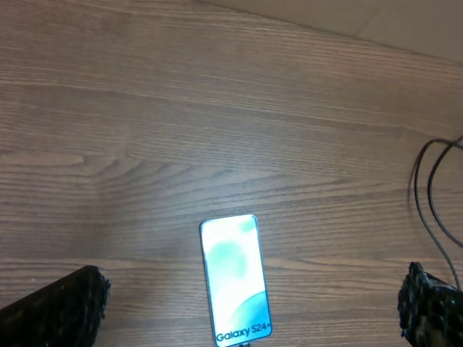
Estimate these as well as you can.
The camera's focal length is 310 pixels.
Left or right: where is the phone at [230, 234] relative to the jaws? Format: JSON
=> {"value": "left"}
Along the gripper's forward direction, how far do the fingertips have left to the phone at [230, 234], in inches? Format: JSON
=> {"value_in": 10.4}
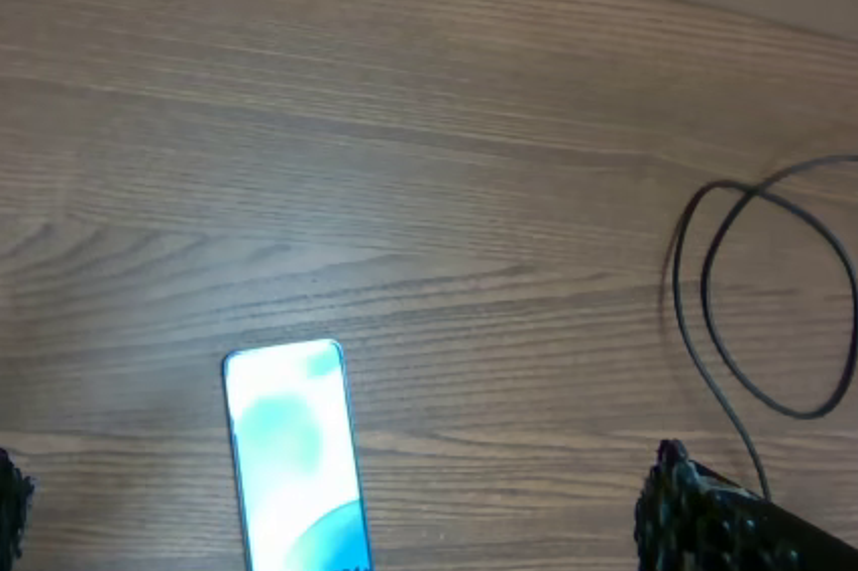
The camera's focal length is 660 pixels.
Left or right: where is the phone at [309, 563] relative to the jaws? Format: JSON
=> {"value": "left"}
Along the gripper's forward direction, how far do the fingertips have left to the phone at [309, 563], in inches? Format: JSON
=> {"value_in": 7.9}
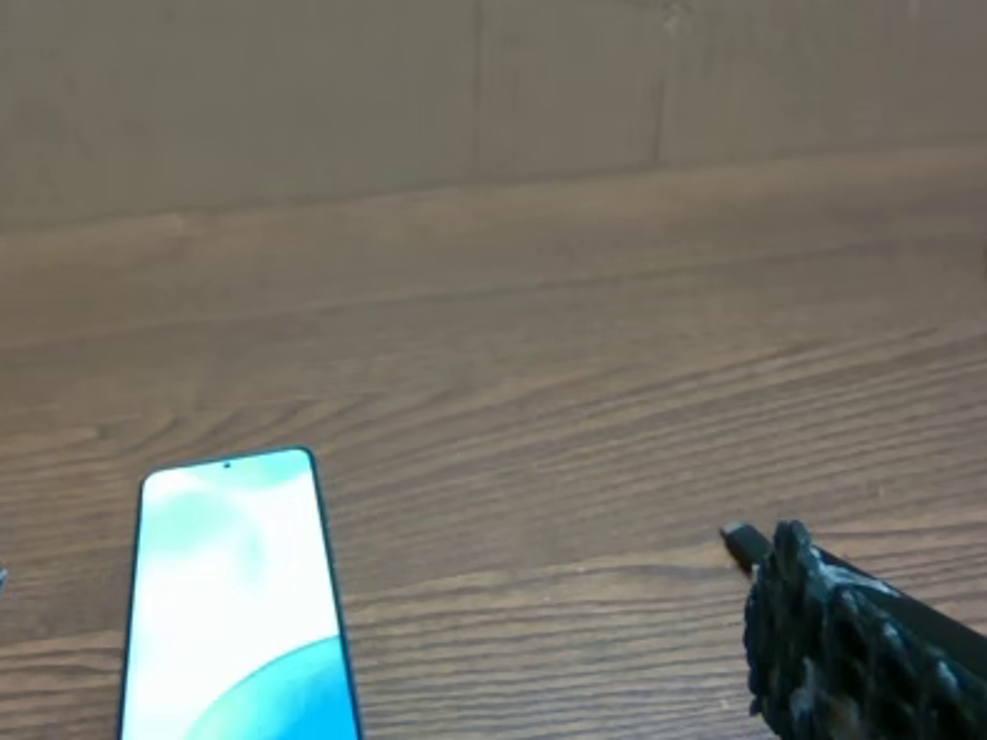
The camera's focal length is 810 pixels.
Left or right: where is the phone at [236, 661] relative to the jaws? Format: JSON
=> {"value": "left"}
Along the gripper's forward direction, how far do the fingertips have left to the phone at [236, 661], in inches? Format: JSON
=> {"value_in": 4.6}
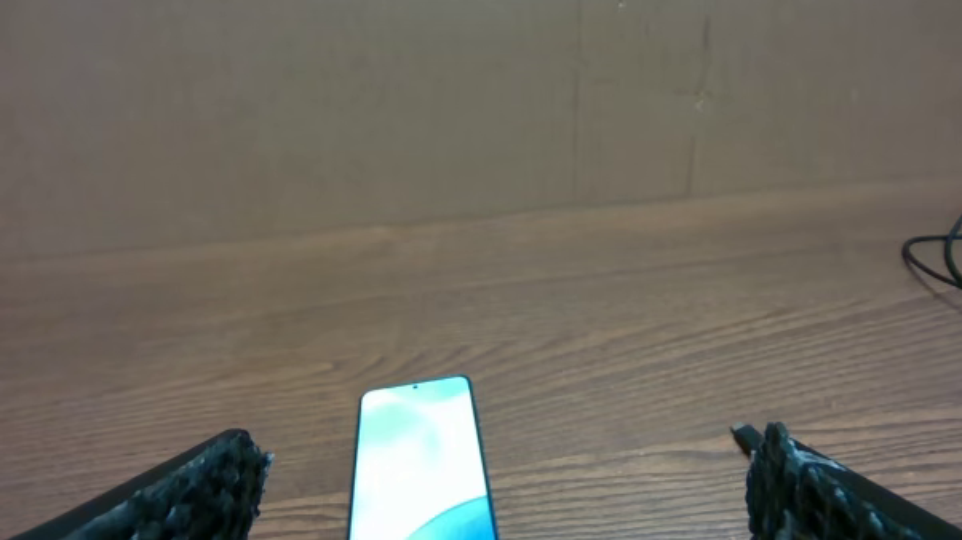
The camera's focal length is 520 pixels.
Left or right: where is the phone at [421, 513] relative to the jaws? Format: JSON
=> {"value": "left"}
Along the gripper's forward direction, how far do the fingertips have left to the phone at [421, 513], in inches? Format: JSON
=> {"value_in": 4.6}
